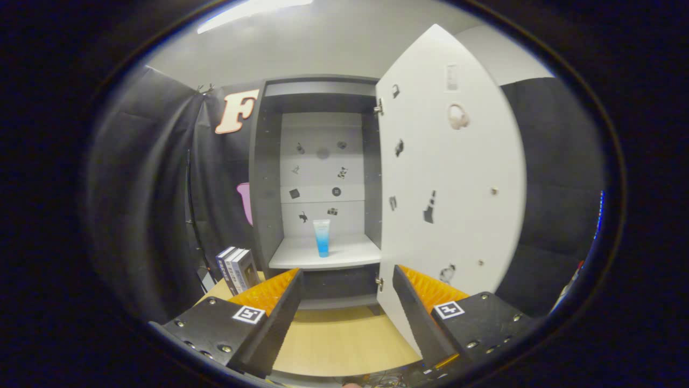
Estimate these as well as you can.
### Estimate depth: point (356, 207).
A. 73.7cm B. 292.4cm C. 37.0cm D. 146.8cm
A

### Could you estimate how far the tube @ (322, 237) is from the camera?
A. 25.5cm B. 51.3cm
B

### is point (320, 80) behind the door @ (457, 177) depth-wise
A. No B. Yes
B

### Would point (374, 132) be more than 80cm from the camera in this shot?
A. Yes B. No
B

